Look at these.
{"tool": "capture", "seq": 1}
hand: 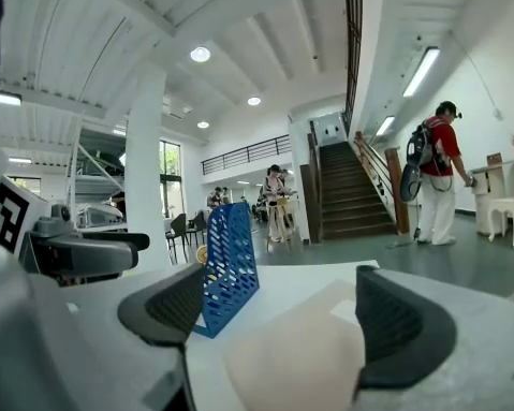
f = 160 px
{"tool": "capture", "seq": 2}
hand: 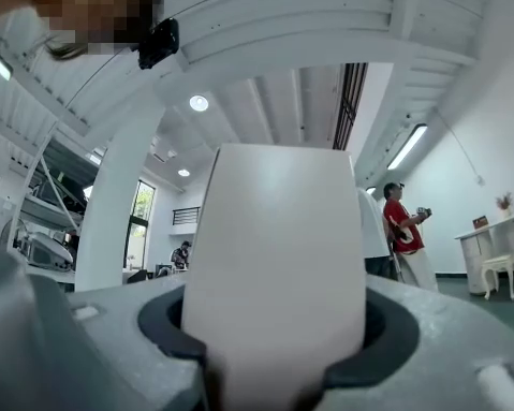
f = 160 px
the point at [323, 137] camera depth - 7.15 meters
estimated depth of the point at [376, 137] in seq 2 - 1.86 meters
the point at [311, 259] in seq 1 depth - 1.97 meters
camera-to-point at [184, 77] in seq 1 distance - 4.93 meters
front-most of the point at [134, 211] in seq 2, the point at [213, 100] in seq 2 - The point at [213, 100] in seq 2
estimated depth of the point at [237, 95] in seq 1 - 6.86 meters
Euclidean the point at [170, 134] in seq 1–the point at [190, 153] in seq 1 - 1.46 meters
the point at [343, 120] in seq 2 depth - 2.92 meters
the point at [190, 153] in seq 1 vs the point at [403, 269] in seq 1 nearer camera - The point at [403, 269] in seq 1
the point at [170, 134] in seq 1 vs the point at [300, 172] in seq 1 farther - The point at [170, 134] in seq 1
